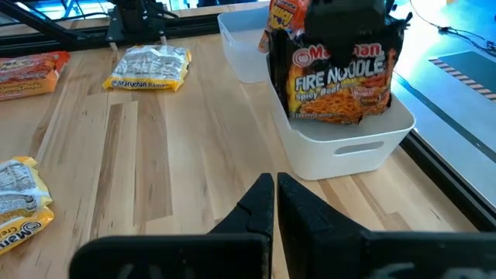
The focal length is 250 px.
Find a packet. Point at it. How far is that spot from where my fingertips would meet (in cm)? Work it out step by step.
Where the fingertips would meet: at (277, 182), depth ≈ 10.9 cm
Packet: at (152, 66), depth ≈ 44.5 cm
Ahead = object depth - fingertip depth = 44.5 - 10.9 = 33.6 cm
Right of the fingertips ≈ -19.0 cm
Down from the fingertips ≈ -14.9 cm
Distance = sqrt(ahead^2 + right^2 + down^2) = sqrt(33.6^2 + (-19.0)^2 + (-14.9)^2) = 41.4 cm
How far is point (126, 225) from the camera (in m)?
0.275
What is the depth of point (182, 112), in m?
0.408
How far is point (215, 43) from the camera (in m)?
0.574
